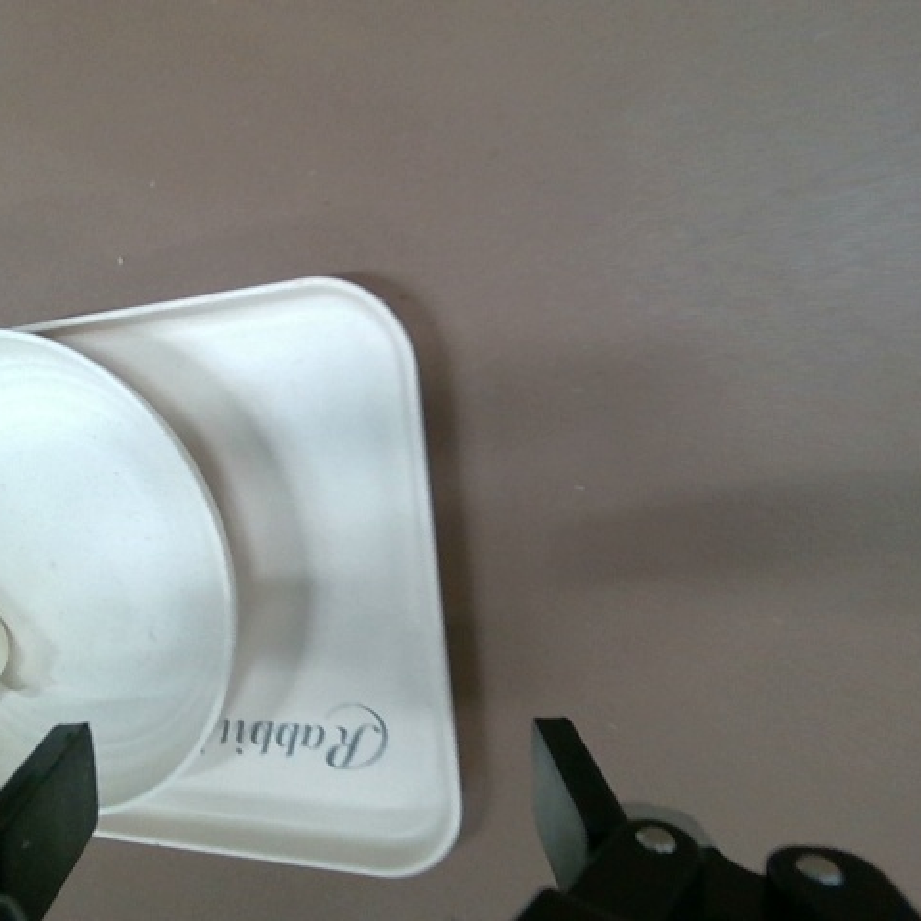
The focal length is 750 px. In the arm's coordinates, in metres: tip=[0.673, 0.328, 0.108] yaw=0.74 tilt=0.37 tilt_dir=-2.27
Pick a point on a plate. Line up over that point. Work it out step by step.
Plate: pixel (6, 471)
Going straight down, the gripper lands at: (438, 586)
Gap right in the picture ≈ -0.190 m
Gap up in the picture ≈ 0.033 m
Picture right, in the arm's axes = (cos(yaw), sin(yaw)) = (cos(0.74), sin(0.74)) = (0.738, 0.674)
Picture up, in the arm's axes = (-sin(yaw), cos(yaw)) = (-0.674, 0.738)
Move = gap right * picture right + gap up * picture up = -0.190 * (0.738, 0.674) + 0.033 * (-0.674, 0.738) = (-0.162, -0.104) m
Target = tip + move = (0.673, 0.328) + (-0.162, -0.104) = (0.511, 0.224) m
Distance to move = sqrt((-0.162)^2 + (-0.104)^2) = 0.193 m
Lined up before the move (within 0.02 m)? 0.193 >= 0.02, so no
